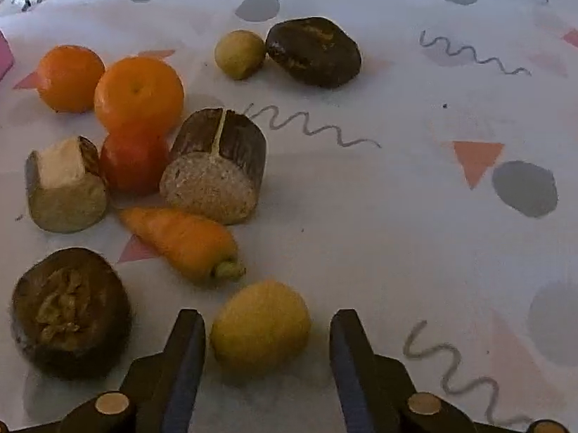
Input: Where should a robot be, left or right of the carrot, to push it away from the side edge of the picture it's nearest?
Output: Left
Input: Listing the carrot and the dark round fruit seen at x=70, y=306 by position from left to right, someone accidentally reversed the order. Which ended up first, the carrot or the dark round fruit seen at x=70, y=306?
Output: The carrot
Input: Rotating the picture 90 degrees counterclockwise, which would sit farther right, the carrot or the small yellow fruit seen at x=261, y=329?
Output: The small yellow fruit
Input: Which direction would be a mistaken instruction for sliding from the red tomato seen at x=133, y=157 over to the small yellow fruit seen at x=261, y=329 in this image, left or right?
Output: Left
Input: If I want to set a napkin beside the small yellow fruit seen at x=261, y=329 on the side facing the dark round fruit seen at x=70, y=306, which side of the small yellow fruit seen at x=261, y=329 is that in the image, right or left?
Output: Left
